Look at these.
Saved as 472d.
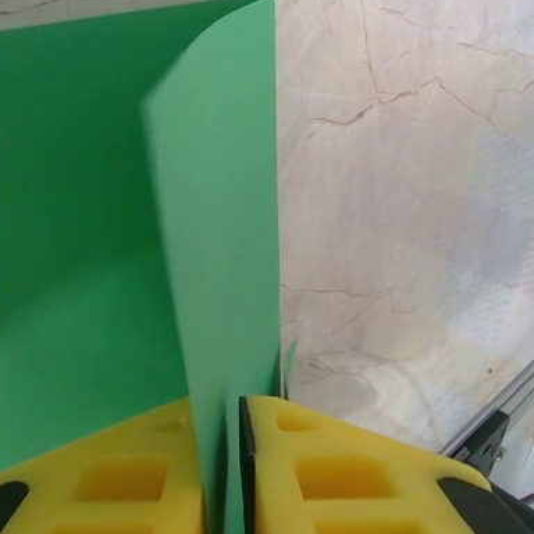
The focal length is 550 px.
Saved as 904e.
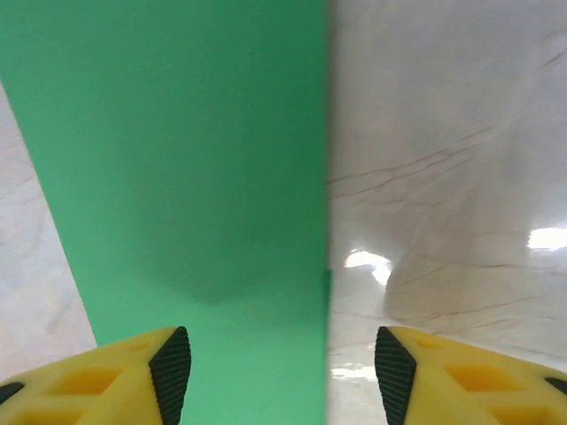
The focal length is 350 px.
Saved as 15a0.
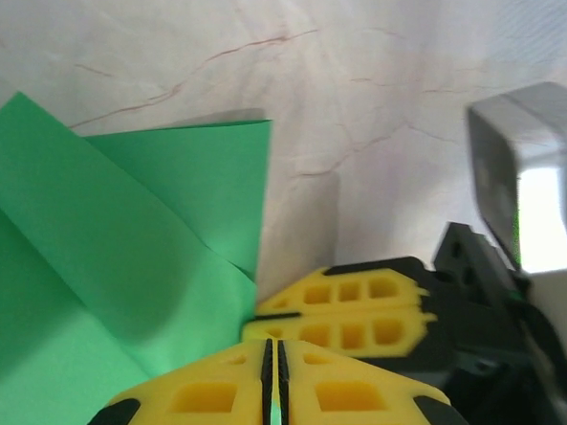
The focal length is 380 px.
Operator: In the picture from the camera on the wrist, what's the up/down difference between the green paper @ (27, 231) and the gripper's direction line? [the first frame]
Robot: 2.5 cm up.
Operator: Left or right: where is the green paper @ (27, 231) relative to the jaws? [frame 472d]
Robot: Left.
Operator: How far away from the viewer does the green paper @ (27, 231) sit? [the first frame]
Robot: 10.2 cm.
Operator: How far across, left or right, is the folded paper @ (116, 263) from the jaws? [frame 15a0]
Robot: 4.0 cm to the left.
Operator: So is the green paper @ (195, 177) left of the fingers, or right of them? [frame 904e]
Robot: Left.
